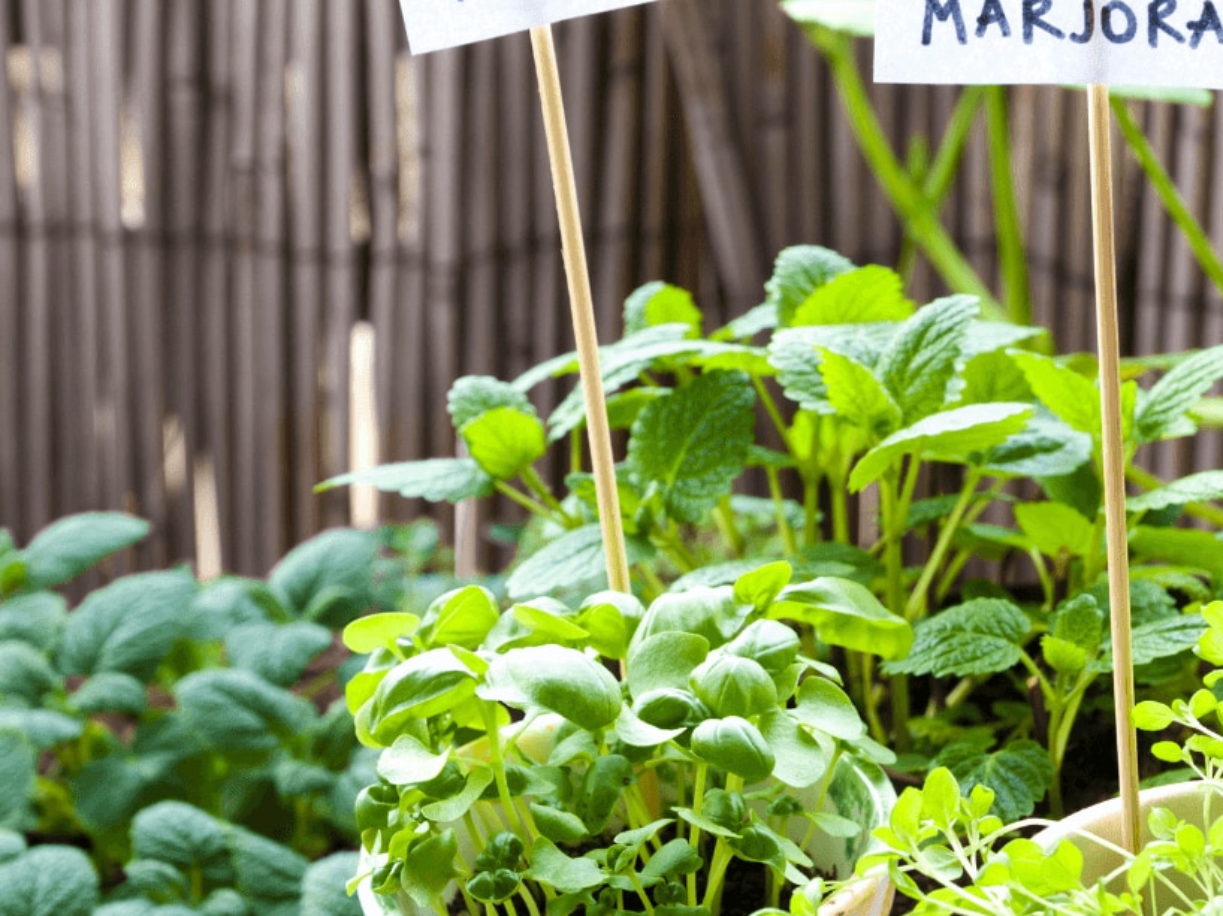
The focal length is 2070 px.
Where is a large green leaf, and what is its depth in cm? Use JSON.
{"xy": [694, 444], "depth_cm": 50.7}
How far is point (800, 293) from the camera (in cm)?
54.5
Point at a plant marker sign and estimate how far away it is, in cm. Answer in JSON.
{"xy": [1095, 60], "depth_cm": 41.5}
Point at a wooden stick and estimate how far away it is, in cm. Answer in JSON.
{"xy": [1111, 472], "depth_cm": 41.6}
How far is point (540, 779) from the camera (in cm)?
41.6
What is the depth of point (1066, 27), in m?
0.416
